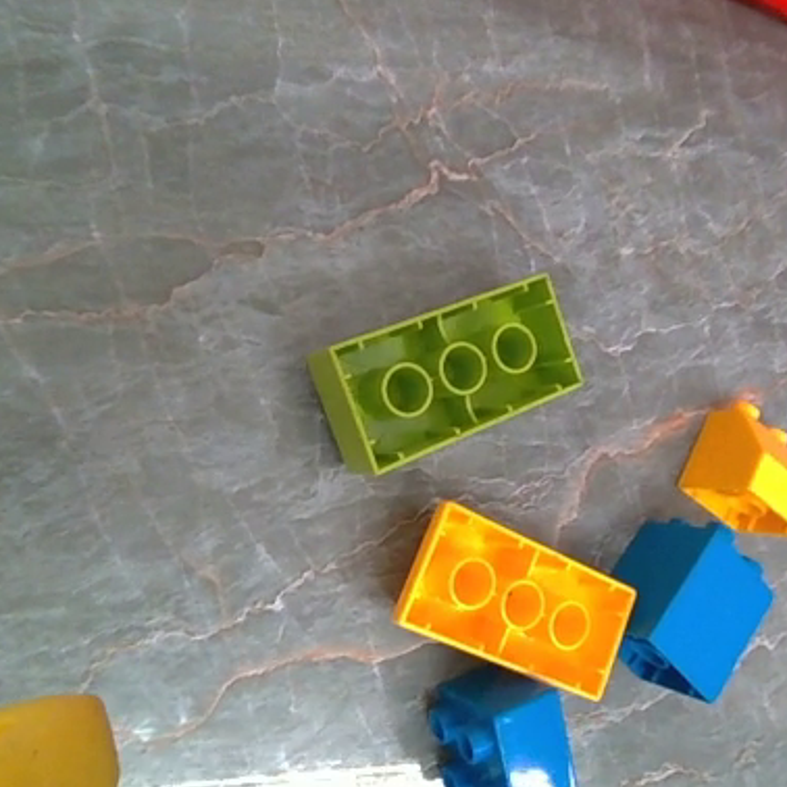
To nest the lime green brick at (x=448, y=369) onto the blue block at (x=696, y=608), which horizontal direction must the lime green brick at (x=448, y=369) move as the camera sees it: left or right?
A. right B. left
A

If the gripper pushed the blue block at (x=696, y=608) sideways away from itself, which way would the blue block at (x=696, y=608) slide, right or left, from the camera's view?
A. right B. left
A

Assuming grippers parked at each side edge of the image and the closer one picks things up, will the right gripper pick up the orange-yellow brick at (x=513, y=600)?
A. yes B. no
A

